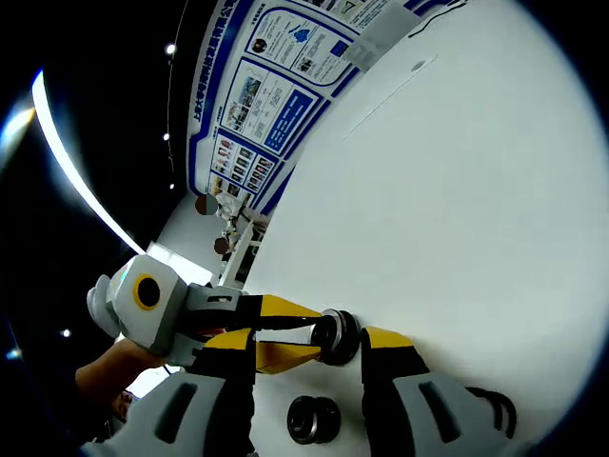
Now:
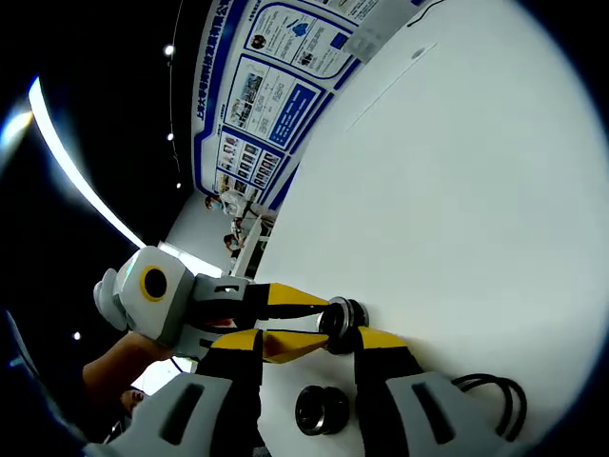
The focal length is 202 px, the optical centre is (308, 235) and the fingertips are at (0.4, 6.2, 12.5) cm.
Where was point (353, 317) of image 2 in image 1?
[346, 329]
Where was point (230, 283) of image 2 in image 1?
[223, 293]
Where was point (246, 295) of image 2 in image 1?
[239, 306]
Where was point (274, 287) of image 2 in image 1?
[267, 298]
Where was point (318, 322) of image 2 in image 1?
[310, 334]
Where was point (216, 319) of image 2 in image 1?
[209, 328]
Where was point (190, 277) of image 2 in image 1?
[183, 286]
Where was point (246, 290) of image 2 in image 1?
[239, 301]
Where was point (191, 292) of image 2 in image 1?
[184, 302]
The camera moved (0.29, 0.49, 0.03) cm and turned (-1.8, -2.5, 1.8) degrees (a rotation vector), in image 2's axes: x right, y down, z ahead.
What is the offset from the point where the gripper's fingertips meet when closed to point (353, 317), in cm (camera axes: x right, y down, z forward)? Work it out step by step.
Match in image 1: (346, 329)
Lens distortion: small
Corrected for the turn = (346, 329) rotated by (1.8, 2.5, -1.8) degrees = (357, 321)
Disparity in x = 357 - 353 = 4 px, too small to triangulate
Estimated depth: about 12.6 cm
Right of the camera: about 3.0 cm
Down from the camera: about 5.5 cm
From the fingertips = (right, down, depth) - fingertips = (3.0, 5.5, 12.6) - (0.4, 6.2, 12.5) = (2.6, -0.7, 0.1) cm
Between the fingers? maybe
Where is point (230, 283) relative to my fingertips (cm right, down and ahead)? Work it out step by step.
Match in image 1: (223, 293)
Lens distortion: small
Corrected for the turn = (223, 293) rotated by (1.8, 2.5, -1.8) degrees = (236, 288)
Disparity in x = 236 - 230 = 6 px, too small to triangulate
Estimated depth: about 16.8 cm
Right of the camera: about -7.0 cm
Down from the camera: about 4.3 cm
From the fingertips = (right, down, depth) - fingertips = (-7.0, 4.3, 16.8) - (0.4, 6.2, 12.5) = (-7.4, -1.9, 4.3) cm
Between the fingers? no
